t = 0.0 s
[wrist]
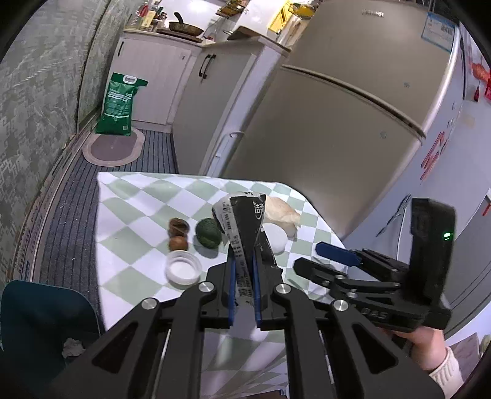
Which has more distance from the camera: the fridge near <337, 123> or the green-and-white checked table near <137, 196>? fridge
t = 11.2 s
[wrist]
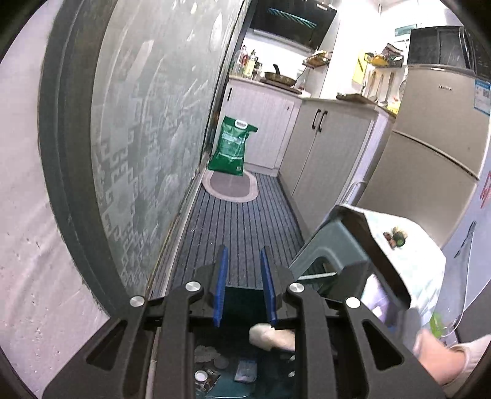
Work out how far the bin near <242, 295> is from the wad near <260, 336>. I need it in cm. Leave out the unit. 11.0
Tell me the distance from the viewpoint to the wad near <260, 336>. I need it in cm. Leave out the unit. 21.1
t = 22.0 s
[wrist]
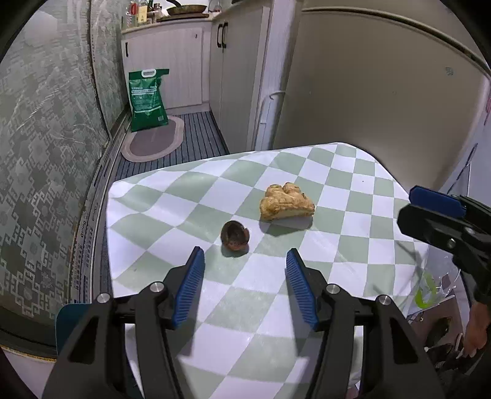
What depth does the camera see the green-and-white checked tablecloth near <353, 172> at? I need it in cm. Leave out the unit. 19.3
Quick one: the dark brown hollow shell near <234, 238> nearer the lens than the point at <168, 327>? no
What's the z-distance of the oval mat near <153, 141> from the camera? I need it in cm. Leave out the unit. 97.0
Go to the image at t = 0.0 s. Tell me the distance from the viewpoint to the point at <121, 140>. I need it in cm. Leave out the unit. 97.0
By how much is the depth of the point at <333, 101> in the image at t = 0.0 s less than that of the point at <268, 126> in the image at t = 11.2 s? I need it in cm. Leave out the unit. 109.1
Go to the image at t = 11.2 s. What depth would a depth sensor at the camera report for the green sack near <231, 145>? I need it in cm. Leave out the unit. 132.7
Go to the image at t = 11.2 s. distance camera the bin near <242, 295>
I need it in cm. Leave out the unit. 31.8
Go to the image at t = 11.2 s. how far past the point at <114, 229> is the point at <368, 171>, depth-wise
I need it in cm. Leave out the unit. 42.3
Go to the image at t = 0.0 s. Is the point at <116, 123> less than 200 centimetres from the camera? yes
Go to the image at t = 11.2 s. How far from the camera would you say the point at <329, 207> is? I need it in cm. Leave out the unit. 76.5
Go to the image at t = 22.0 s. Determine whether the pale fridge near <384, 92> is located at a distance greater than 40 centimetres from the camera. no
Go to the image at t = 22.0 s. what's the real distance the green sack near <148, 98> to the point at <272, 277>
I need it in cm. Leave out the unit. 125.6
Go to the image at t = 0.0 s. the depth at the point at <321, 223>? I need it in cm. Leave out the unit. 28.1
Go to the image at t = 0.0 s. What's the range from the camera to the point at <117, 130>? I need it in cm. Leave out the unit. 96.2
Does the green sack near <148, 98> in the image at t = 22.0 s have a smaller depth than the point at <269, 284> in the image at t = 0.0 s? no
